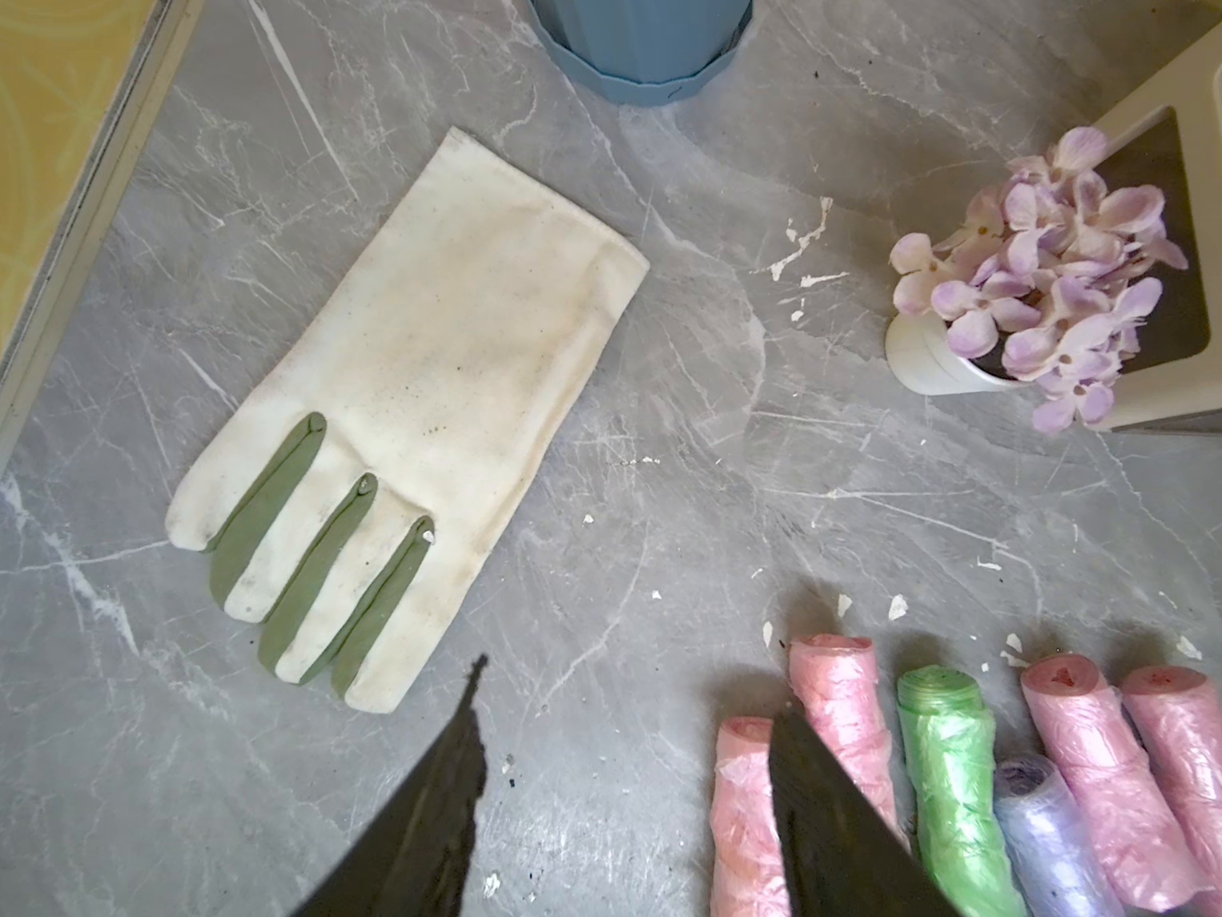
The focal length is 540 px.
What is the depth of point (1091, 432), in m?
0.31
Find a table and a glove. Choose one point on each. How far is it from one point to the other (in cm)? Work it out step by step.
Table: pixel (680, 471), depth: about 28.4 cm
Glove: pixel (411, 370), depth: about 26.9 cm
Gap across the image: about 14.4 cm
Depth gap = 28.4 - 26.9 = 1.5 cm
Straight-line distance = sqrt(gap across the image^2 + depth gap^2) = sqrt(14.4^2 + 1.5^2) = 14.5 cm
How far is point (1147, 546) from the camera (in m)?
0.30
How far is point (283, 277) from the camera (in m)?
0.28
